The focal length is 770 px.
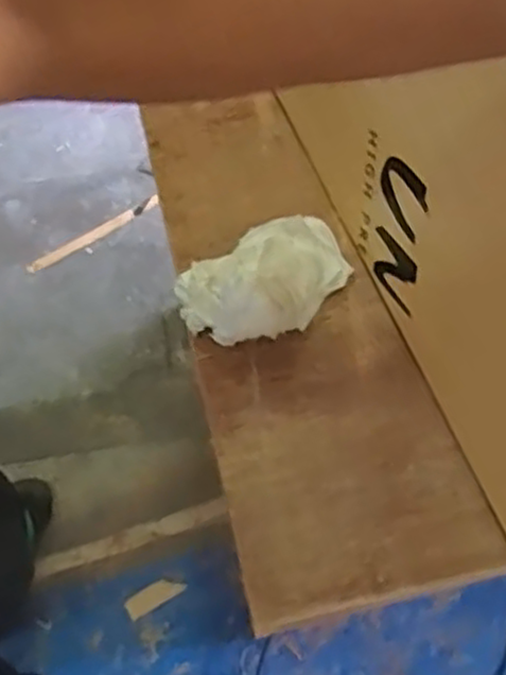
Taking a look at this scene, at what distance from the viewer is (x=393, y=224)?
60.9 centimetres

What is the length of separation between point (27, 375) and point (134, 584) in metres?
0.433

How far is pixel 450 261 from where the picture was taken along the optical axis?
0.565m

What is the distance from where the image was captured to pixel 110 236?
1.541 m

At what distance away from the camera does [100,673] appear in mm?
1250

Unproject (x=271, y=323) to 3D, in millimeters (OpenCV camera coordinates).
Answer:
(14, -11, 585)

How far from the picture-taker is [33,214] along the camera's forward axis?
5.170ft

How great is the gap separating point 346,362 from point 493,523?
164 millimetres

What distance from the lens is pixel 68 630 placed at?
4.164ft

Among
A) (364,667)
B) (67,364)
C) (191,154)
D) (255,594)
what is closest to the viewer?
(255,594)

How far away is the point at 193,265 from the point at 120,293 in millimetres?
884

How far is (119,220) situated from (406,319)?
1057mm

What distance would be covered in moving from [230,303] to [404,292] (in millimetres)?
140

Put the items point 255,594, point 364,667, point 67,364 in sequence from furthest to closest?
point 67,364 → point 364,667 → point 255,594

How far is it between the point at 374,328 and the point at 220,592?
0.798 metres

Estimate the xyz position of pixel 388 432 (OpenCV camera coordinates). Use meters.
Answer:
(0.106, 0.073, 0.596)

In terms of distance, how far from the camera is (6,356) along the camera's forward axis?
57.08 inches

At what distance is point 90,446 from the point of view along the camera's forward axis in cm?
140.2

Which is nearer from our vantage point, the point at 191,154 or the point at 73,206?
the point at 191,154

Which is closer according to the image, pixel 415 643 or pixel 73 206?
pixel 415 643

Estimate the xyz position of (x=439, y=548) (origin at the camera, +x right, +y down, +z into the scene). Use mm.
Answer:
(137, 154, 566)

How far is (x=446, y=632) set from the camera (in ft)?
4.188

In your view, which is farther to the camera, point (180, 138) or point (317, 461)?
point (180, 138)
